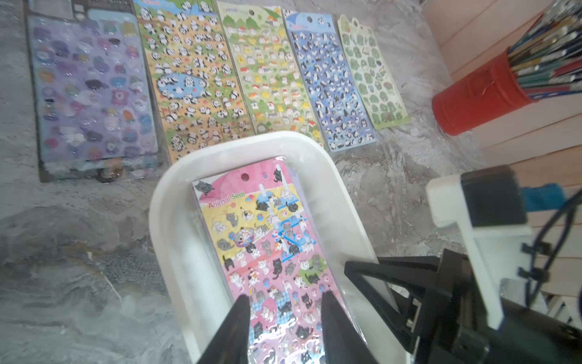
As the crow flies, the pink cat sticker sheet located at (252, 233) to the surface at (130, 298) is 116 mm.
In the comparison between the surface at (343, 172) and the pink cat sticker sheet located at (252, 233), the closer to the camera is the pink cat sticker sheet located at (252, 233).
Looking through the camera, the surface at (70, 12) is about 209 mm away.
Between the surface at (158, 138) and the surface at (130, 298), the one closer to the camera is the surface at (130, 298).
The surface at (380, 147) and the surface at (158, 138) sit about 307 mm from each other.
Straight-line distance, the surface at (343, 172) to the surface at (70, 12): 346 mm.
